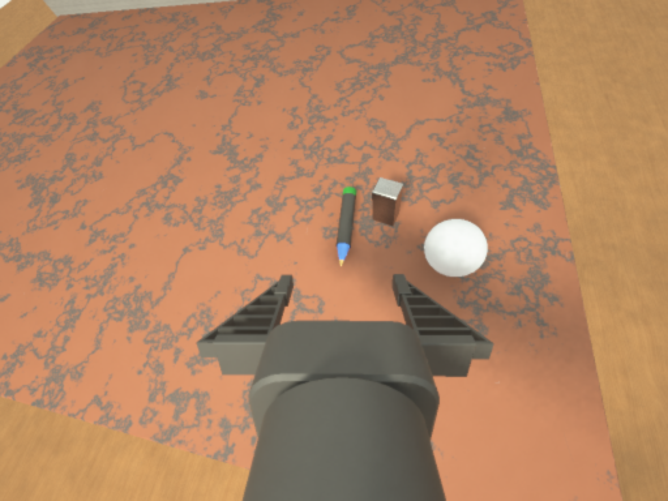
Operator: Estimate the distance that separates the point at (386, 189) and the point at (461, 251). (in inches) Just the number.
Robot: 3.7
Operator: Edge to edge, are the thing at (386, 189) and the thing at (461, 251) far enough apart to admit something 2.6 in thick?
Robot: no
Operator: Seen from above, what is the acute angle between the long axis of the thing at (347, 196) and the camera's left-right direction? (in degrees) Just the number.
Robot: 83
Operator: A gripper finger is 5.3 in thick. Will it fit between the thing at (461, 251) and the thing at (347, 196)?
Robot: no
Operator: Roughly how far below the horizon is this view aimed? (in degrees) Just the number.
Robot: 63
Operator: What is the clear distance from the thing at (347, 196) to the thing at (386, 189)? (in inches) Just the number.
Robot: 0.9
